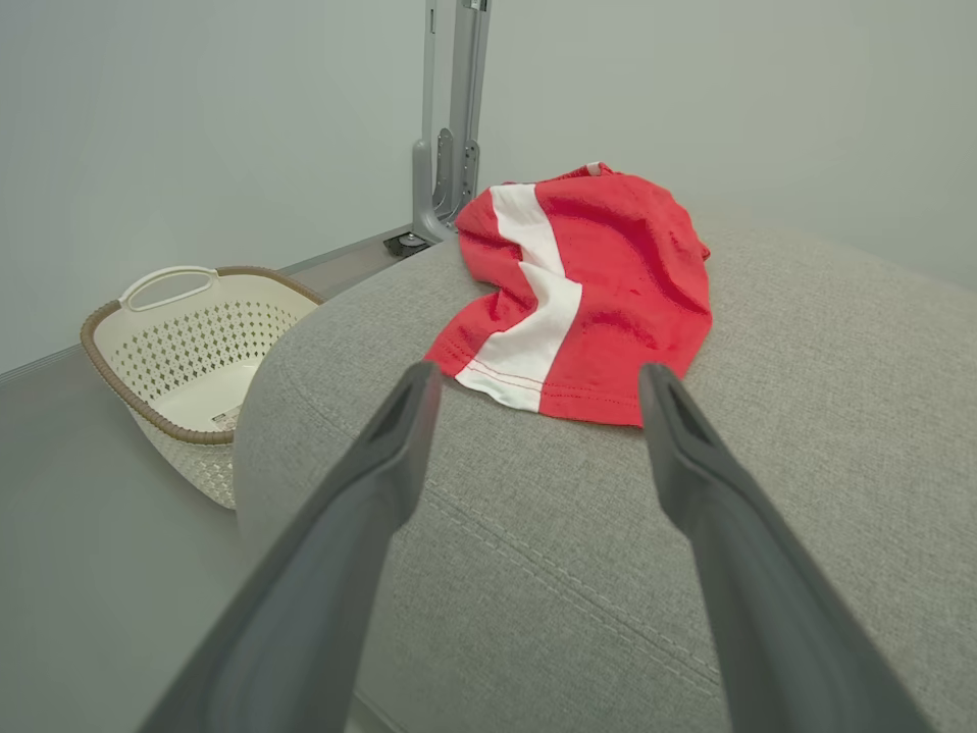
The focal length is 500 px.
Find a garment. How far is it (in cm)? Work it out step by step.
Pixel: (584, 243)
Opposite edges: (468, 266), (710, 319)
Size in pixels = √((710 - 468)² + (319 - 266)²) = 248 px
Physical size ≈ 15.8 cm
Depth = focal length · physical size / size in pixels = 500 · 15.8 / 248 = 31.9 cm
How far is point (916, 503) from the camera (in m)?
0.220
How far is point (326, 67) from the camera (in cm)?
67.2
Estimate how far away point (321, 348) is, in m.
0.292
